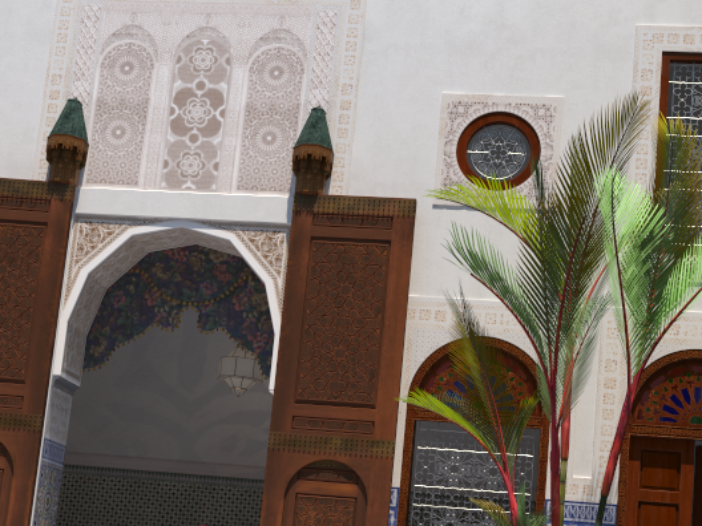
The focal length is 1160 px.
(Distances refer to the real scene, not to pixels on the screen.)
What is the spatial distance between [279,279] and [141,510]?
2819 mm

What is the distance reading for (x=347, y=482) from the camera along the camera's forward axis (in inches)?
202

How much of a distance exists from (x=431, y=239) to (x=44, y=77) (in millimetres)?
2117

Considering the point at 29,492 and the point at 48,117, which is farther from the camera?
the point at 48,117

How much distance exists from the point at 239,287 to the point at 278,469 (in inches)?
41.6

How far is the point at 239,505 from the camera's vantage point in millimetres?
7526

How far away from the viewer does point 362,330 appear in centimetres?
531

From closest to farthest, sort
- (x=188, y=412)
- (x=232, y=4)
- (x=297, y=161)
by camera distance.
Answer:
1. (x=297, y=161)
2. (x=232, y=4)
3. (x=188, y=412)

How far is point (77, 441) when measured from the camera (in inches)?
307

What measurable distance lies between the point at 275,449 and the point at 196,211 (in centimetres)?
123

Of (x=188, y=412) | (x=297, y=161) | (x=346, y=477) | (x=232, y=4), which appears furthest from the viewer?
(x=188, y=412)

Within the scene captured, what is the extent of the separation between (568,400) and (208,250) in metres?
2.28

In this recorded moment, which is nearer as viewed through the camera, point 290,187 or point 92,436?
point 290,187

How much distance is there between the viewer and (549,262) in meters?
4.30

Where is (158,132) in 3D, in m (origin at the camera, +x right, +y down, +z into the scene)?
(-0.93, -0.62, 5.80)

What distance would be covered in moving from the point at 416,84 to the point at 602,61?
87 centimetres

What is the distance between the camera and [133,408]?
7.82 meters

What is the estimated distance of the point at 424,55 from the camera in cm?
575

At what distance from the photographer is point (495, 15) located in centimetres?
576

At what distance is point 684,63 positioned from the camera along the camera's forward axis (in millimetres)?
5599

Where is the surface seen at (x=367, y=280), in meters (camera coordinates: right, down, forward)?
(0.08, 0.09, 5.38)

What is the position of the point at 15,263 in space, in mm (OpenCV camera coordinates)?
(-1598, 9, 5617)

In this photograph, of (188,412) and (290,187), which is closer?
(290,187)
